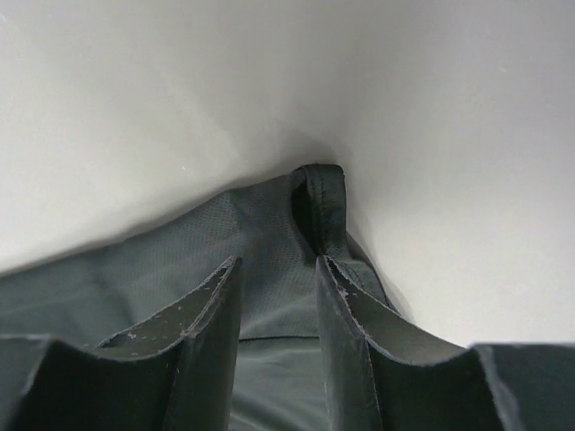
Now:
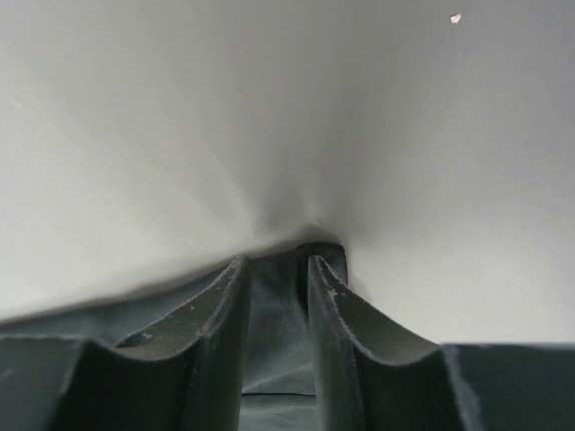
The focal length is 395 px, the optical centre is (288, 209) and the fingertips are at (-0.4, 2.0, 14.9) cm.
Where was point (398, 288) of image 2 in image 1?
[403, 222]
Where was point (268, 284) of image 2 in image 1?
[264, 213]
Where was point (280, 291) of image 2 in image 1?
[277, 220]
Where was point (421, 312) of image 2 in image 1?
[425, 252]
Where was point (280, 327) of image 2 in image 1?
[275, 253]
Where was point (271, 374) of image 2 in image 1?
[267, 310]
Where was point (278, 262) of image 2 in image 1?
[274, 188]
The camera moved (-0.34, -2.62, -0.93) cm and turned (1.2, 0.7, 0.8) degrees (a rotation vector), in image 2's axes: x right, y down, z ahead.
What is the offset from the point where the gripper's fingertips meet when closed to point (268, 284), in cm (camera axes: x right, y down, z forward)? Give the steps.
In image 1: (264, 213)
Lens distortion: small
Corrected for the turn = (264, 213) rotated by (-1.2, -0.7, -0.8) degrees = (259, 222)
Parallax in y = 222 − 284 = -62 px
Pixels from centre = 222 − 209 = 13 px
Depth = (focal length × move down − pixels from centre × move ahead) ÷ parallax = (395 × (-2.62) − 13 × (-0.93)) ÷ (-62) = (-1034.9 − (-12.09)) ÷ (-62) = -1022.81 ÷ (-62) = 16.5 cm
Right of the camera = (x − centre x) × depth ÷ focal length = (268 − 288) × 16.5 ÷ 395 = -0.8 cm
Down from the camera = (y − centre y) × depth ÷ focal length = (284 − 209) × 16.5 ÷ 395 = 3.1 cm
From the fingertips = (right, down, depth) − fingertips = (-0.8, 3.1, 16.5) − (-0.4, 2.0, 14.9) = (-0.4, 1.1, 1.6) cm
Between the fingers? no
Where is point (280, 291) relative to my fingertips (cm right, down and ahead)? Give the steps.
In image 1: (277, 220)
Lens distortion: small
Corrected for the turn = (277, 220) rotated by (-1.2, -0.7, -0.8) degrees = (272, 228)
Parallax in y = 228 − 291 = -63 px
Pixels from centre = 228 − 209 = 19 px
Depth = (focal length × move down − pixels from centre × move ahead) ÷ parallax = (395 × (-2.62) − 19 × (-0.93)) ÷ (-63) = (-1034.9 − (-17.67)) ÷ (-63) = -1017.23 ÷ (-63) = 16.1 cm
Right of the camera = (x − centre x) × depth ÷ focal length = (280 − 288) × 16.1 ÷ 395 = -0.3 cm
Down from the camera = (y − centre y) × depth ÷ focal length = (291 − 209) × 16.1 ÷ 395 = 3.3 cm
From the fingertips = (right, down, depth) − fingertips = (-0.3, 3.3, 16.1) − (-0.4, 2.0, 14.9) = (0.1, 1.3, 1.2) cm
Between the fingers? maybe
